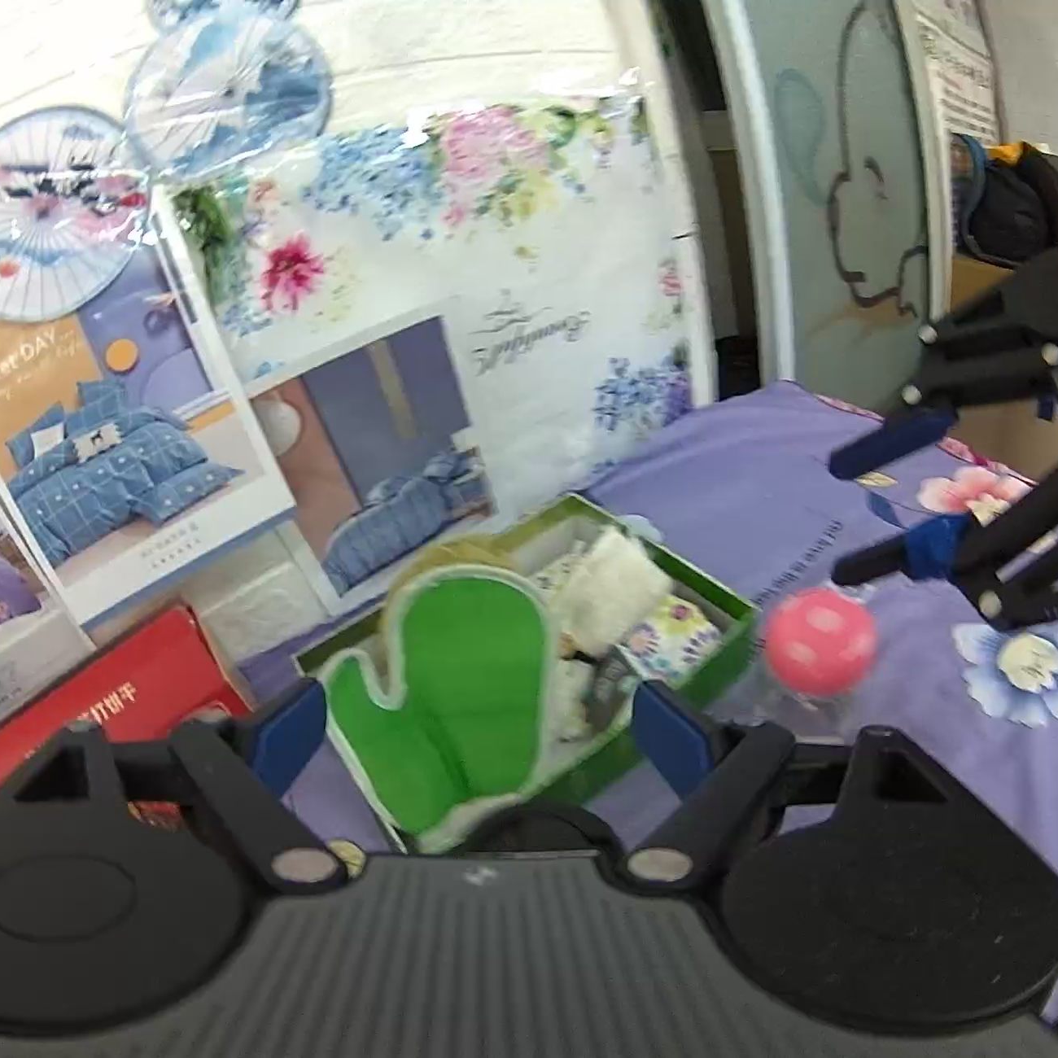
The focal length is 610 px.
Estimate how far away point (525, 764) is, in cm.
36.1
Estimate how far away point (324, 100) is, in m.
0.372
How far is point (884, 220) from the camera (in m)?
0.844
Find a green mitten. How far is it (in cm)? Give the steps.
Position in the image: (455, 732)
Edges: (342, 739), (555, 646)
Size in pixels = √((555 - 342)² + (739 - 646)²) = 232 px
Physical size ≈ 13.8 cm
Depth = focal length × physical size / size in pixels = 610 × 13.8 / 232 = 36.3 cm
